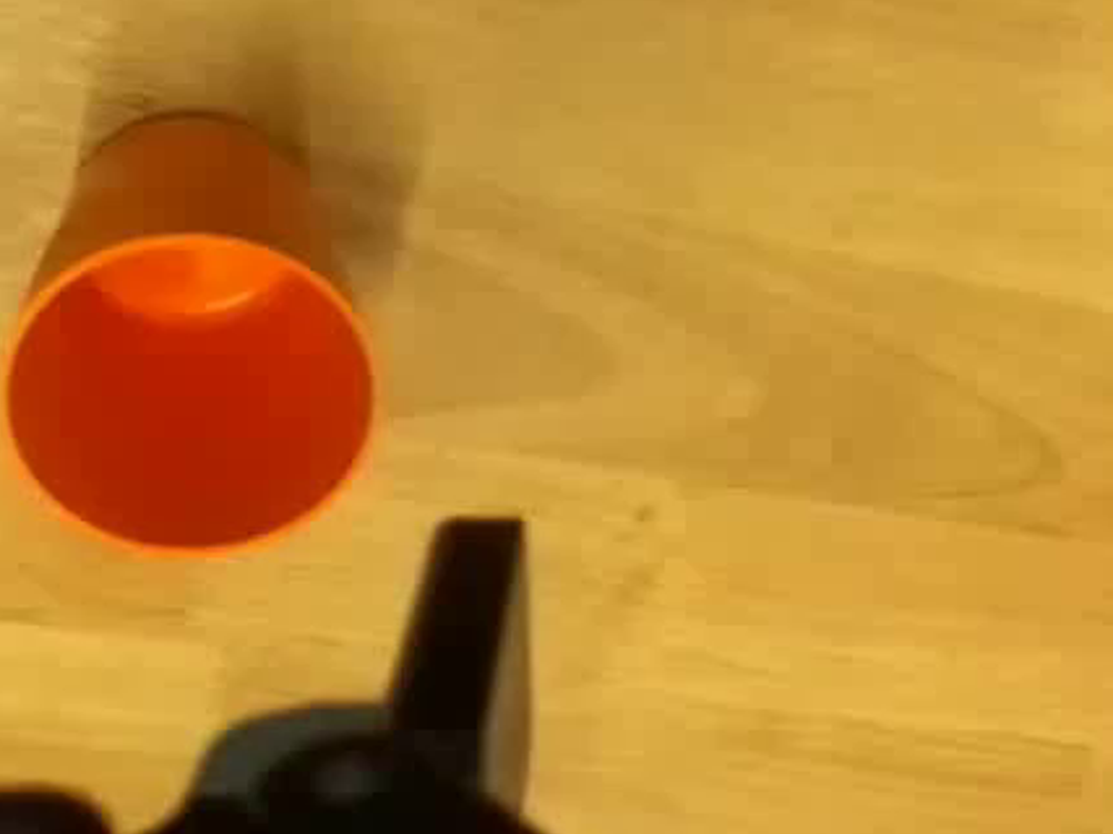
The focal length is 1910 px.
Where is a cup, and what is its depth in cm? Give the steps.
Position in the image: (191, 389)
Endpoints: (149, 549), (260, 126)
Size in the image = √((260 - 149)² + (549 - 126)²) = 437 px
True size ≈ 10.1 cm
Distance = focal length × true size / size in the image = 1910 × 10.1 / 437 = 44.1 cm
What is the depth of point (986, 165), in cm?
49.7
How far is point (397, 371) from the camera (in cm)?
49.3
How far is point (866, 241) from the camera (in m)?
0.502
